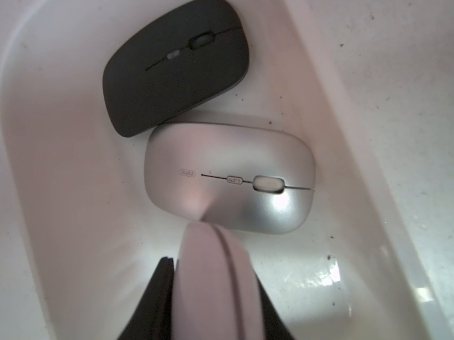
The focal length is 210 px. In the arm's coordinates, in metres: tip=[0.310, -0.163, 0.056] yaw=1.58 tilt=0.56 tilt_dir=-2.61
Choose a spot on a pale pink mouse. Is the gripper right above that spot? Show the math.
Pale pink mouse: pixel (205, 286)
Where the gripper would land: (213, 270)
Offset right in the image ≈ 0.004 m
Offset up in the image ≈ 0.007 m (measured in the arm's xy plane; from this camera angle, the point appears below the landing spot)
Image right, in the arm's axes = (cos(yaw), sin(yaw)) = (cos(1.58), sin(1.58)) = (-0.009, 1.000)
Image up, in the arm's axes = (-sin(yaw), cos(yaw)) = (-1.000, -0.009)
Move = offset right * image right + offset up * image up = 0.004 * (-0.009, 1.000) + 0.007 * (-1.000, -0.009) = (-0.007, 0.004) m
New position = tip + move = (0.310, -0.163) + (-0.007, 0.004) = (0.303, -0.159) m
Length of the move = sqrt((-0.007)^2 + 0.004^2) = 0.008 m
Lined up (within 0.02 m)? 0.008 < 0.02, so yes
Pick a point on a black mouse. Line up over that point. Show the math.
Black mouse: pixel (175, 66)
Where the gripper would land: (213, 270)
Offset right in the image ≈ -0.031 m
Offset up in the image ≈ 0.102 m
Image right, in the arm's axes = (cos(yaw), sin(yaw)) = (cos(1.58), sin(1.58)) = (-0.009, 1.000)
Image up, in the arm's axes = (-sin(yaw), cos(yaw)) = (-1.000, -0.009)
Move = offset right * image right + offset up * image up = -0.031 * (-0.009, 1.000) + 0.102 * (-1.000, -0.009) = (-0.102, -0.032) m
New position = tip + move = (0.310, -0.163) + (-0.102, -0.032) = (0.208, -0.195) m
Length of the move = sqrt((-0.102)^2 + (-0.032)^2) = 0.107 m
Already lined up (within 0.02 m)? 0.107 >= 0.02, so no
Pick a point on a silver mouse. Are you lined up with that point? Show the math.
Silver mouse: pixel (229, 177)
Where the gripper would land: (213, 270)
Offset right in the image ≈ 0.003 m
Offset up in the image ≈ 0.039 m
Image right, in the arm's axes = (cos(yaw), sin(yaw)) = (cos(1.58), sin(1.58)) = (-0.009, 1.000)
Image up, in the arm's axes = (-sin(yaw), cos(yaw)) = (-1.000, -0.009)
Move = offset right * image right + offset up * image up = 0.003 * (-0.009, 1.000) + 0.039 * (-1.000, -0.009) = (-0.039, 0.003) m
New position = tip + move = (0.310, -0.163) + (-0.039, 0.003) = (0.271, -0.160) m
Length of the move = sqrt((-0.039)^2 + 0.003^2) = 0.039 m
Lined up (within 0.02 m)? 0.039 >= 0.02, so no
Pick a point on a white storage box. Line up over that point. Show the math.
White storage box: pixel (22, 107)
Where the gripper would land: (213, 270)
Offset right in the image ≈ -0.120 m
Offset up in the image ≈ 0.079 m
Image right, in the arm's axes = (cos(yaw), sin(yaw)) = (cos(1.58), sin(1.58)) = (-0.009, 1.000)
Image up, in the arm's axes = (-sin(yaw), cos(yaw)) = (-1.000, -0.009)
Move = offset right * image right + offset up * image up = -0.120 * (-0.009, 1.000) + 0.079 * (-1.000, -0.009) = (-0.078, -0.121) m
New position = tip + move = (0.310, -0.163) + (-0.078, -0.121) = (0.232, -0.284) m
Length of the move = sqrt((-0.078)^2 + (-0.121)^2) = 0.144 m
Already lined up (within 0.02 m)? 0.144 >= 0.02, so no
